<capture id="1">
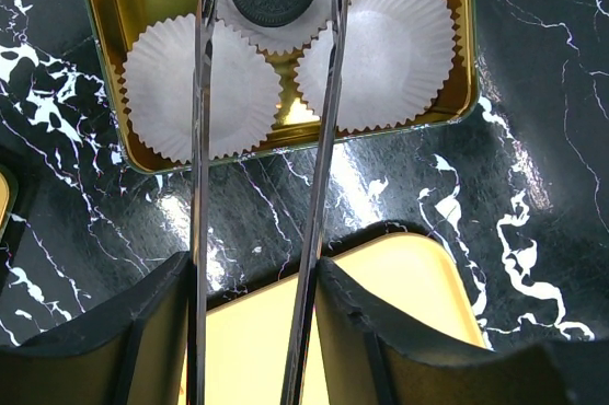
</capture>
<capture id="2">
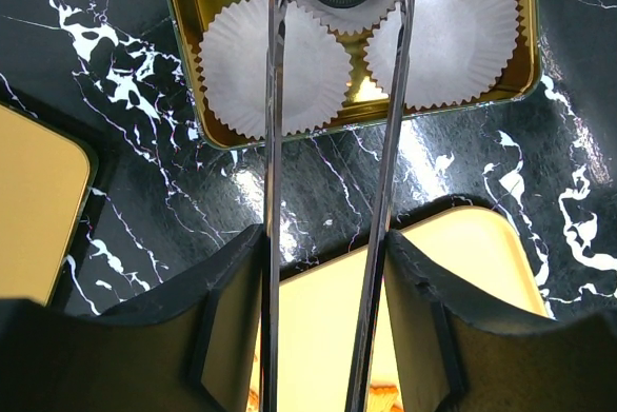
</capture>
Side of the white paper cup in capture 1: right.
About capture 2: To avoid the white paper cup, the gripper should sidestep left.
